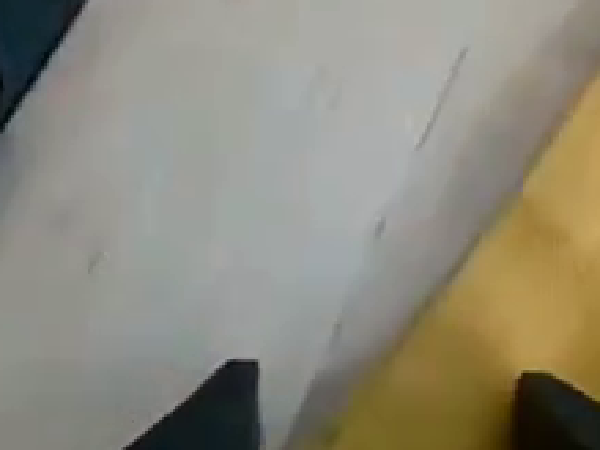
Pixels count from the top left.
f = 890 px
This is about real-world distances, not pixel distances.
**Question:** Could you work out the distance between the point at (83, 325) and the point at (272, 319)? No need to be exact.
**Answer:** Around 0.02 m

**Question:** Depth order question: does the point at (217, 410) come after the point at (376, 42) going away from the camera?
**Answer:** No

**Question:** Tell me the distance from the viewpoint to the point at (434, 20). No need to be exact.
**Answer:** Around 0.12 m

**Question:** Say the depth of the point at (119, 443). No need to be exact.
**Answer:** Around 0.10 m

